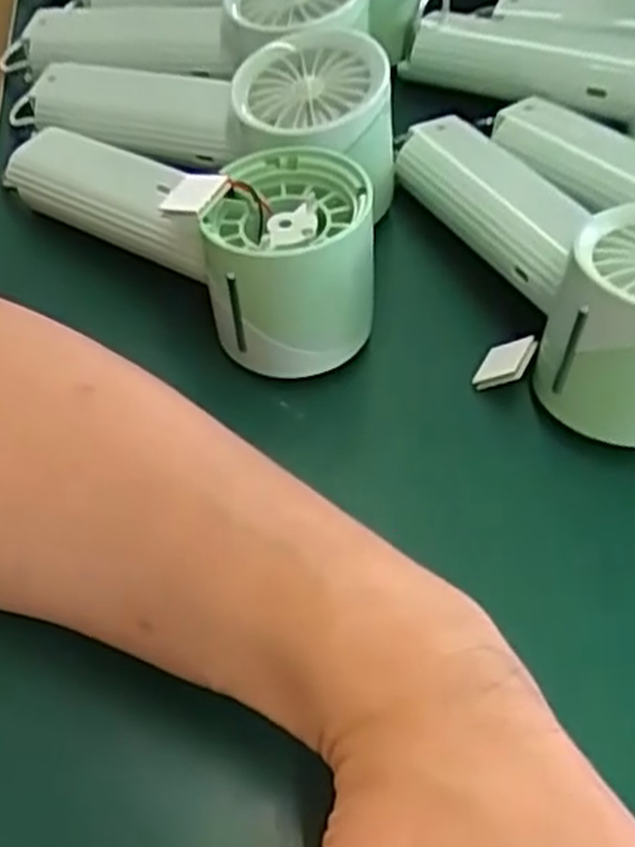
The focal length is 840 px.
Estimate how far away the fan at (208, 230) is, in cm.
33.9
